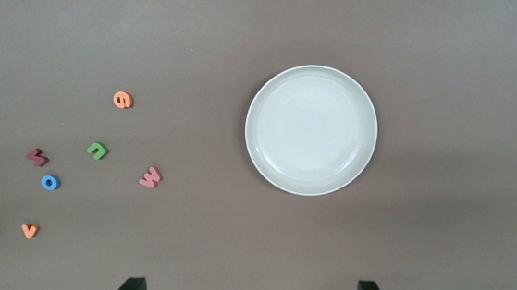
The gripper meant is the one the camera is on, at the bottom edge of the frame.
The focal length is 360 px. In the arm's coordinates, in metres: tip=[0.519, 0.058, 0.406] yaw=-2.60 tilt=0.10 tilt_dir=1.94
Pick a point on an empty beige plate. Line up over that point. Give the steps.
Empty beige plate: at (311, 129)
Where the gripper would land: (273, 140)
Error right in the image ≈ 0.058 m
Error up in the image ≈ 0.015 m
Image right, in the arm's axes = (cos(yaw), sin(yaw)) = (cos(-2.60), sin(-2.60)) = (-0.857, -0.516)
Image up, in the arm's axes = (-sin(yaw), cos(yaw)) = (0.516, -0.857)
Move = error right × image right + error up × image up = 0.058 × (-0.857, -0.516) + 0.015 × (0.516, -0.857) = (-0.042, -0.043) m
New position = tip + move = (0.519, 0.058) + (-0.042, -0.043) = (0.477, 0.015) m
Distance to move = √((-0.042)² + (-0.043)²) = 0.060 m
Lined up already (within 0.02 m)? 0.060 ≥ 0.02, so no
